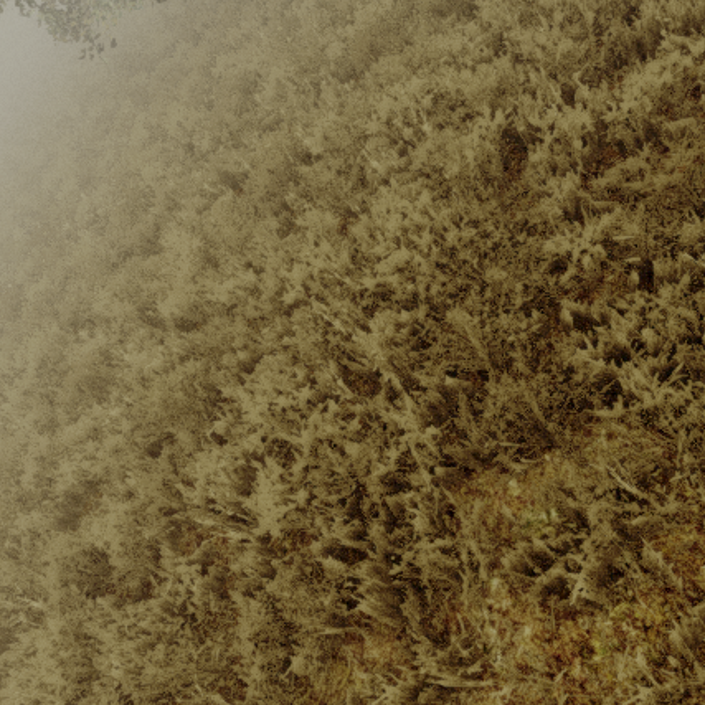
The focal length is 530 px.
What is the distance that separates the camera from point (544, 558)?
3026 mm

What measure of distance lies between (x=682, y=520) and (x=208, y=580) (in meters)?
2.99

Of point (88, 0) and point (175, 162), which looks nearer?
point (175, 162)

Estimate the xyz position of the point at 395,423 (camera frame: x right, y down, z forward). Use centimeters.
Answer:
(26, 44, 355)

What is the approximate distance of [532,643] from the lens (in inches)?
115

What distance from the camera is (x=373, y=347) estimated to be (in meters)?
3.82

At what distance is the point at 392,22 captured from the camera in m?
5.94

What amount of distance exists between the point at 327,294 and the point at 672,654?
3135 mm

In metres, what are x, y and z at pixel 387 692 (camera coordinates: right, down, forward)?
(0.15, 1.67, 2.86)

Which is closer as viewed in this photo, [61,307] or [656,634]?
[656,634]

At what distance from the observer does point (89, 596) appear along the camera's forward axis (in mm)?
4364

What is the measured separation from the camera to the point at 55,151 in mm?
13256

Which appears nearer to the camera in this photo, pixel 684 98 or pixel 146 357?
pixel 684 98

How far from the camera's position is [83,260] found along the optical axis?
736cm

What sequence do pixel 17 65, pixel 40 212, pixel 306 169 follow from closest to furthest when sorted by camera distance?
1. pixel 306 169
2. pixel 40 212
3. pixel 17 65

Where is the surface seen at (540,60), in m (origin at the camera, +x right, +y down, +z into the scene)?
(1.51, -2.38, 4.20)

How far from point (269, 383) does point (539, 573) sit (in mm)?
2153

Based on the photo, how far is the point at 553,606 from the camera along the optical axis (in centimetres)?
282

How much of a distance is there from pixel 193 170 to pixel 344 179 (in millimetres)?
3027

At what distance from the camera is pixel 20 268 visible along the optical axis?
9.22 m

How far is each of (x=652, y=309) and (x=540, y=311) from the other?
666 millimetres

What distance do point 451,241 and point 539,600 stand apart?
2064 millimetres

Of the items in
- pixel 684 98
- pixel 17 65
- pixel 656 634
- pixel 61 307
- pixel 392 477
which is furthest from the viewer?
pixel 17 65
